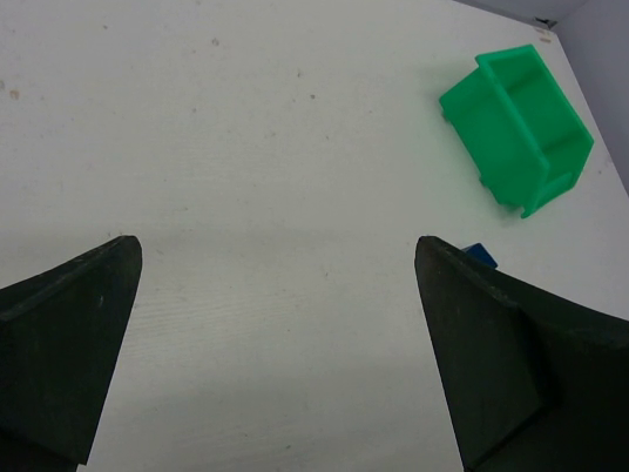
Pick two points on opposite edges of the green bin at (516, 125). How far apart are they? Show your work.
Actual span ~ 13.7 cm
Edges: (471, 157), (564, 96)
Span in the image = sqrt((564 - 471)**2 + (157 - 96)**2) = 111 px
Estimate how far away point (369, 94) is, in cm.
51.4
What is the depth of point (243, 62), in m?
0.448
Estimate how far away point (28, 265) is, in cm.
29.4
